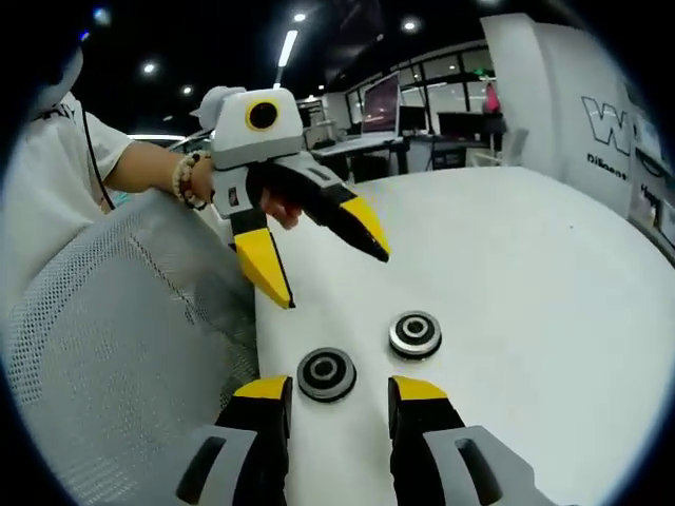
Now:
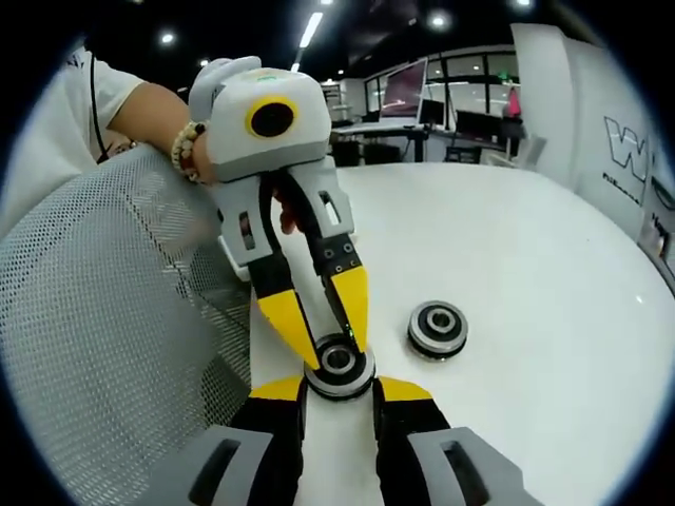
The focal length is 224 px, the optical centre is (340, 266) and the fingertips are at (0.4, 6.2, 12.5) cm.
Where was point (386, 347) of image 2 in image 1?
[369, 354]
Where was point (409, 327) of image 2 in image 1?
[388, 335]
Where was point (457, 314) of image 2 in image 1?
[430, 320]
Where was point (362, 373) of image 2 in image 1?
[344, 378]
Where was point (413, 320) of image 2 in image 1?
[392, 330]
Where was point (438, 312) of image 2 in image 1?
[412, 321]
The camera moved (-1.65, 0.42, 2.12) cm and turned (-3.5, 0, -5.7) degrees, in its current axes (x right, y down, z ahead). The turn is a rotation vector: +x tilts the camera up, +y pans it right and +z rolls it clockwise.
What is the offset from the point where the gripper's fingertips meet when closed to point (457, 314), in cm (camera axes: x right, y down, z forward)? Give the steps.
Match in image 1: (430, 320)
Lens distortion: too large to triangulate
Depth by eye ≈ 13.6 cm
Right of the camera ≈ 8.0 cm
Down from the camera ≈ 3.3 cm
From the fingertips = (right, down, depth) − fingertips = (8.0, 3.3, 13.6) − (0.4, 6.2, 12.5) = (7.6, -2.9, 1.1) cm
Between the fingers? no
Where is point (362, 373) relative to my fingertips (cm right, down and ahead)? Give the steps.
Match in image 1: (344, 378)
Lens distortion: too large to triangulate
Depth by eye ≈ 11.5 cm
Right of the camera ≈ 1.2 cm
Down from the camera ≈ 6.0 cm
From the fingertips = (right, down, depth) − fingertips = (1.2, 6.0, 11.5) − (0.4, 6.2, 12.5) = (0.8, -0.2, -1.0) cm
Between the fingers? yes
